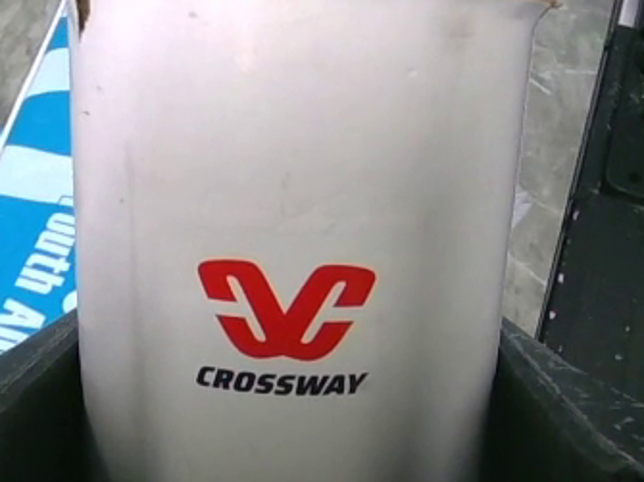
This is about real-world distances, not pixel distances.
Question: Find the distance between point (491, 300) and point (60, 392).
Answer: about 6.4cm

Question: Which is farther away in this picture, point (514, 338) or point (22, 421)?
Answer: point (514, 338)

Question: Check: point (608, 135) nearer than 60cm to camera? Reply YES or NO.
Answer: YES

Question: Find the depth of point (60, 392).
Answer: about 11.2cm

Question: In three-dimensional space, how far apart are point (225, 450) and point (514, 338)?
Answer: about 5.4cm

Question: Need depth of point (225, 450) from the camera.
Answer: about 9.1cm

